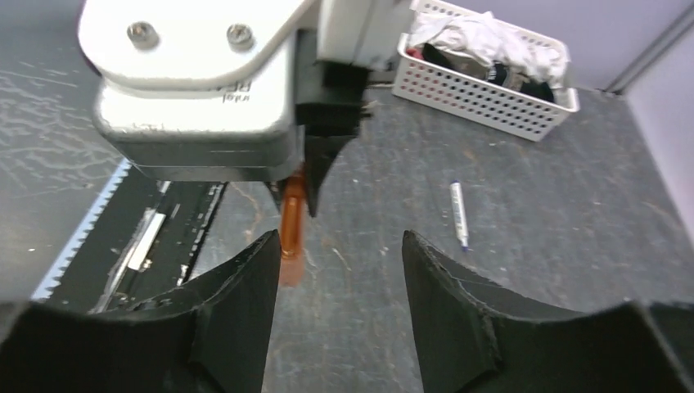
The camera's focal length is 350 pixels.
So how far is the surface at column 142, row 124 from the surface at column 64, row 249? Use a full sentence.

The actual distance between the surface at column 142, row 124 and the surface at column 64, row 249 is close to 399 millimetres.

Please determine how far apart the surface at column 298, row 195 and the surface at column 449, row 33 are. Use a full sentence.

The straight-line distance between the surface at column 298, row 195 and the surface at column 449, row 33 is 511 millimetres.

distance camera the surface at column 142, row 124
Use a full sentence.

The distance between the lens and the surface at column 142, row 124 is 71 millimetres.

What's the as-the-crow-flies distance from the surface at column 34, row 224 to the surface at column 599, row 226? Use a full sentence.

The distance of the surface at column 34, row 224 from the surface at column 599, row 226 is about 736 millimetres.

Say which is more distant from the camera: the surface at column 34, row 224 or the surface at column 465, row 111. Use a full sentence.

Between the surface at column 34, row 224 and the surface at column 465, row 111, the one lying at greater depth is the surface at column 465, row 111.

